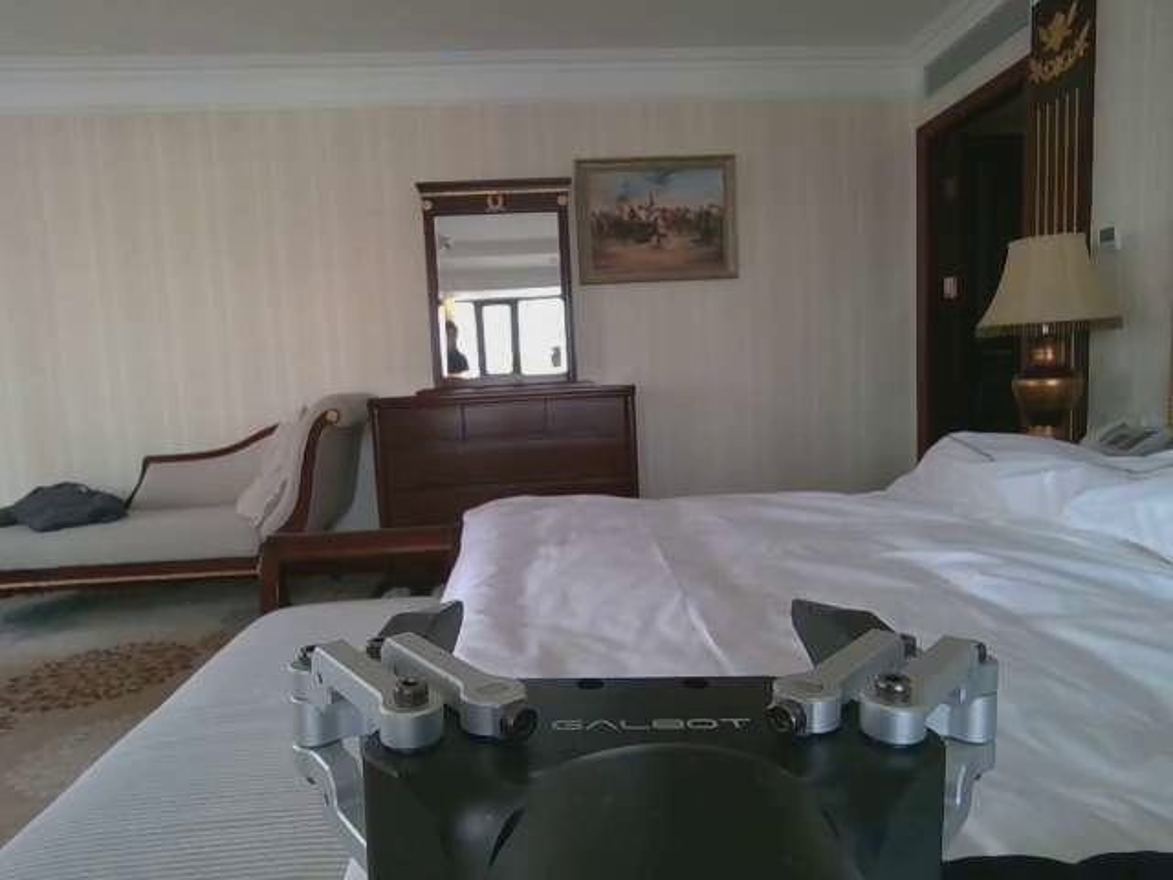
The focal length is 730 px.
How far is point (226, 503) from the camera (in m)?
3.37
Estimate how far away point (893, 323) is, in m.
3.76
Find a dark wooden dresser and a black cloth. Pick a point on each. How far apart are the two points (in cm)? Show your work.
Dark wooden dresser: pixel (453, 450), depth ≈ 317.4 cm
Black cloth: pixel (66, 505), depth ≈ 303.1 cm
Offset in the image plane ≈ 163.0 cm
Depth offset = 317.4 − 303.1 = 14.3 cm
Straight-line distance = √(offset in the image plane² + depth offset²) = √(163.0² + 14.3²) = 163.6 cm
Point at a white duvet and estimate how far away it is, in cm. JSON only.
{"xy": [572, 585], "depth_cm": 105.1}
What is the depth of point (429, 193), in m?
3.43
